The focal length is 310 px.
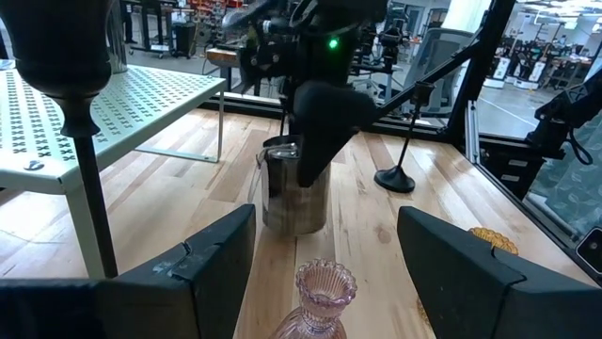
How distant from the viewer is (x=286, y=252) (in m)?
0.361

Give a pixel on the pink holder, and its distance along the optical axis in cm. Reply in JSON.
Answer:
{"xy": [320, 292], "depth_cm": 20.2}

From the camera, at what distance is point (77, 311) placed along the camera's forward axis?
0.035 m

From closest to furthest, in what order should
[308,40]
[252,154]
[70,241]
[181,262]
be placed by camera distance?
1. [181,262]
2. [308,40]
3. [70,241]
4. [252,154]

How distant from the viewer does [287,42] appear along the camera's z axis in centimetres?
28.6

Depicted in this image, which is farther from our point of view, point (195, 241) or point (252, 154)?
point (252, 154)

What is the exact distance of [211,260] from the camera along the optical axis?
6.7 centimetres

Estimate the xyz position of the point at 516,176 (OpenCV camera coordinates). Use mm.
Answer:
(533, 9, 754)

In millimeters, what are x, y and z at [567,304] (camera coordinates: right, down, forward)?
(41, 20, 47)

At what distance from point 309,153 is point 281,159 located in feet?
0.124

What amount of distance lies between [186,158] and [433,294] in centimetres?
50.5

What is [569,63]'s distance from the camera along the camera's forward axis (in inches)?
132.99

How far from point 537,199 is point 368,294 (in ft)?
6.436

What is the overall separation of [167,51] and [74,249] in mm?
3803

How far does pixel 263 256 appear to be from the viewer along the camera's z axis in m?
0.351

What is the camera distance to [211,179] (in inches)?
18.81

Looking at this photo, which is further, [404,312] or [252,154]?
[252,154]

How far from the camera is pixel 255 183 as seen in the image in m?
0.484
